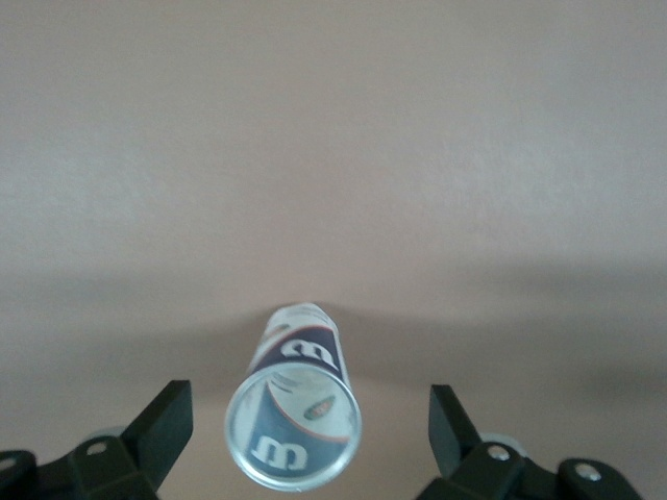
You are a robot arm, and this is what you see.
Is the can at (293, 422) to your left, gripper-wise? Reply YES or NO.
YES
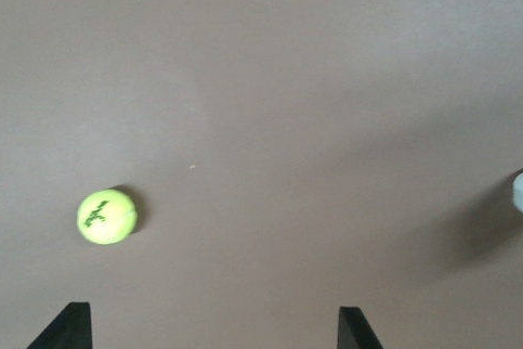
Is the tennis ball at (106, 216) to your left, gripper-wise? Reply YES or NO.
YES
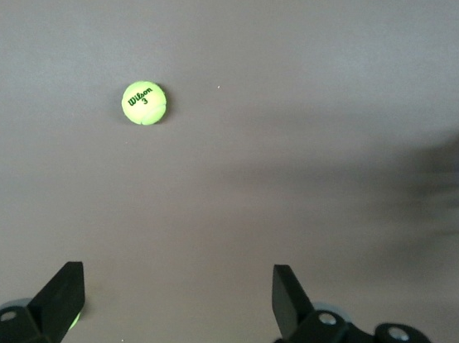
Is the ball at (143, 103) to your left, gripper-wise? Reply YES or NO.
YES
